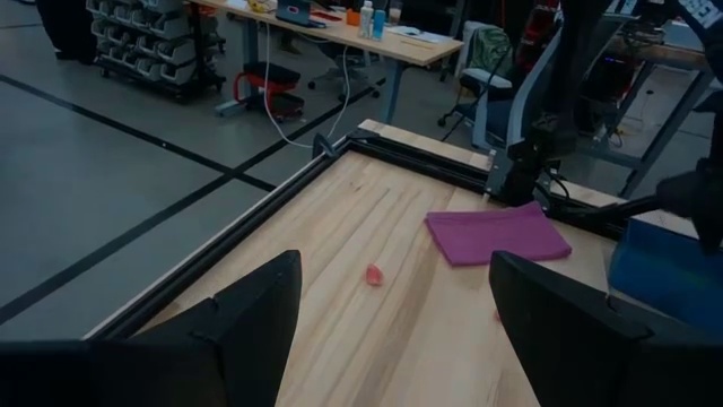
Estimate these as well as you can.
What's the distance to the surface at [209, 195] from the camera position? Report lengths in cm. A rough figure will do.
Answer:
197 cm.
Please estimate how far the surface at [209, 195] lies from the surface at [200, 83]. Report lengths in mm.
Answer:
1432 mm.
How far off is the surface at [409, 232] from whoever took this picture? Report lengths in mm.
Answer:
614 mm.
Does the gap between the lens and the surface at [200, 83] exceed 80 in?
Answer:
Yes.
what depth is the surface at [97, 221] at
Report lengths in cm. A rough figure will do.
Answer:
169 cm.
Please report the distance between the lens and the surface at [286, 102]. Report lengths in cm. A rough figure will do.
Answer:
293 cm.
